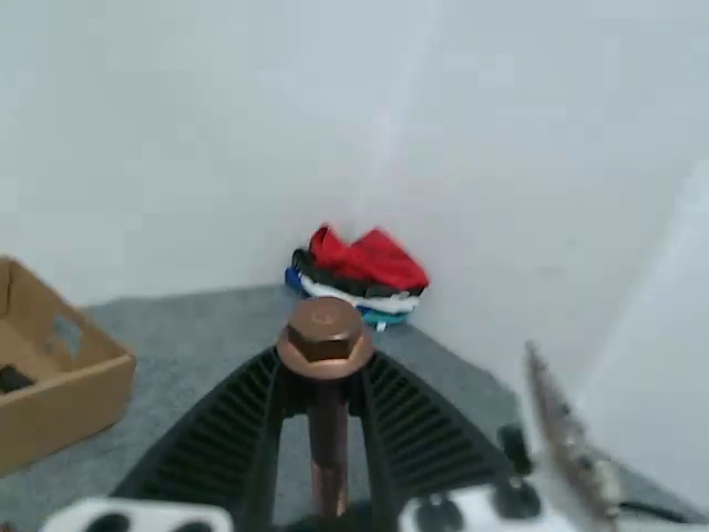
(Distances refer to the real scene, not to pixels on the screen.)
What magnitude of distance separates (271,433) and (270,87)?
0.58 meters

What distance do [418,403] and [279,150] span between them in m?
0.61

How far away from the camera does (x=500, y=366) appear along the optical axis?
74.3 centimetres

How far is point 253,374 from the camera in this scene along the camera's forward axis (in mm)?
112

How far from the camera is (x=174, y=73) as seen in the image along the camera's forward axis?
0.52m

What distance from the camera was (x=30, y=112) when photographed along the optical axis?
441 mm

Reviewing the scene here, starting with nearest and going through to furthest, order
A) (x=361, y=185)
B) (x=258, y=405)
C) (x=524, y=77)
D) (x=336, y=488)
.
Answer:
(x=258, y=405), (x=336, y=488), (x=524, y=77), (x=361, y=185)

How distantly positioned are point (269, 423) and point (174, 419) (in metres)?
0.39

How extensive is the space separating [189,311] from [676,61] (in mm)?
644

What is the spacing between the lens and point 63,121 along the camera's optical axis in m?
0.46

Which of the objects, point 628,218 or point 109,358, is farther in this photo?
point 628,218

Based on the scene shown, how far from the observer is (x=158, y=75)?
510mm

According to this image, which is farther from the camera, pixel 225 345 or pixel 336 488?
pixel 225 345

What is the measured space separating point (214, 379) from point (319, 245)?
326mm

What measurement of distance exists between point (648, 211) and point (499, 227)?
188 millimetres

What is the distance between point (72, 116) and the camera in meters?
0.47

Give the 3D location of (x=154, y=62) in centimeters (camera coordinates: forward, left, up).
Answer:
(50.0, 19.8, 20.2)

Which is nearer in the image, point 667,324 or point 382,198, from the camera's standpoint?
point 667,324

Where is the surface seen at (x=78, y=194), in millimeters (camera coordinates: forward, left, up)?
(503, 275, 71)

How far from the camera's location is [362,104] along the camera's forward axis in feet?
2.45

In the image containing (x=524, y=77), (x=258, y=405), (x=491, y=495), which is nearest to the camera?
(x=491, y=495)

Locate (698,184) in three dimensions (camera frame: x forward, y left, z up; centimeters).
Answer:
(57.2, -39.5, 9.2)

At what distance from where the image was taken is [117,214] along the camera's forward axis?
0.54 metres
